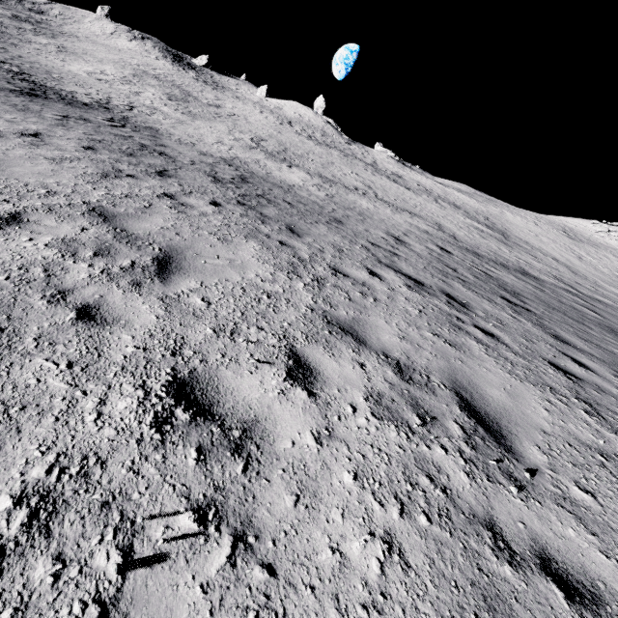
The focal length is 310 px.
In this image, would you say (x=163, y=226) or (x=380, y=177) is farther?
(x=380, y=177)

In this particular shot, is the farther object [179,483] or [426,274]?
[426,274]

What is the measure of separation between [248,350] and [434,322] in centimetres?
343

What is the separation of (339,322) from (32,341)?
3067mm

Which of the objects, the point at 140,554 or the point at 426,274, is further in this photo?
the point at 426,274

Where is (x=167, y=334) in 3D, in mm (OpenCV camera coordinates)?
(-1337, 242, 2920)

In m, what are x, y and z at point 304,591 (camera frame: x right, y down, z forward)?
(-0.02, 1.42, 1.56)

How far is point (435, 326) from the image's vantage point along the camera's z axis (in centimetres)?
500

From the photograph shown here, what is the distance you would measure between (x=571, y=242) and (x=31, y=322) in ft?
167

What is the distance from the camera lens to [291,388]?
276cm

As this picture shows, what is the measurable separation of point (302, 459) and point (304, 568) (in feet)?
2.07

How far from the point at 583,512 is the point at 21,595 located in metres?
3.69

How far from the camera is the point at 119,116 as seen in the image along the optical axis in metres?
16.3

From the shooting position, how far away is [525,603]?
1797mm

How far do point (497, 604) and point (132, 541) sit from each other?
6.64ft

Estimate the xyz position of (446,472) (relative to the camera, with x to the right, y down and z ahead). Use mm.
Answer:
(1093, 1300, 2455)

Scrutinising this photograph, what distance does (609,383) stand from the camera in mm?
5297

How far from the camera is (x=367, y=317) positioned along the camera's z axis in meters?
4.49

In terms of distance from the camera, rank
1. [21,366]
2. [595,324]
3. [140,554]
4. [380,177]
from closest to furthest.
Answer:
[140,554]
[21,366]
[595,324]
[380,177]

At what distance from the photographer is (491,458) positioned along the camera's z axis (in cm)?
275

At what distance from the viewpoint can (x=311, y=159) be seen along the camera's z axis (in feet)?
91.7

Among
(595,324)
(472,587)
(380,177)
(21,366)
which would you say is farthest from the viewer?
(380,177)

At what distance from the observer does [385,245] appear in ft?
32.9
